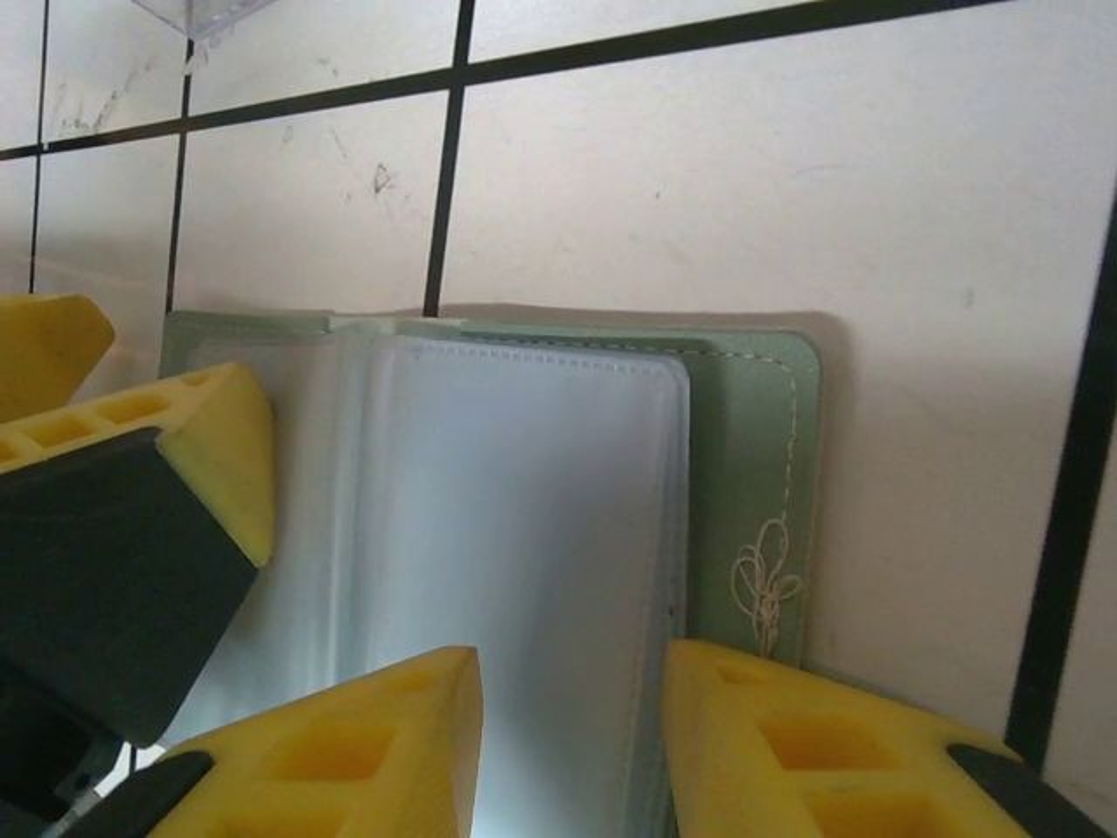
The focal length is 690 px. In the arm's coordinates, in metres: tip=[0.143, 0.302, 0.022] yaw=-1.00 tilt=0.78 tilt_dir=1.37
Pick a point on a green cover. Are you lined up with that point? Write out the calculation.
Green cover: pixel (754, 376)
Where the gripper would land, going straight down: (612, 662)
Error right in the image ≈ 0.022 m
Error up in the image ≈ 0.040 m
Image right, in the arm's axes = (cos(yaw), sin(yaw)) = (cos(-1.00), sin(-1.00)) = (0.540, -0.841)
Image up, in the arm's axes = (-sin(yaw), cos(yaw)) = (0.841, 0.540)
Move = error right × image right + error up × image up = 0.022 × (0.540, -0.841) + 0.040 × (0.841, 0.540) = (0.046, 0.003) m
Goal = tip + move = (0.143, 0.302) + (0.046, 0.003) = (0.189, 0.305) m
Length of the move = √(0.046² + 0.003²) = 0.046 m
Lined up (within 0.02 m)? 0.046 ≥ 0.02, so no
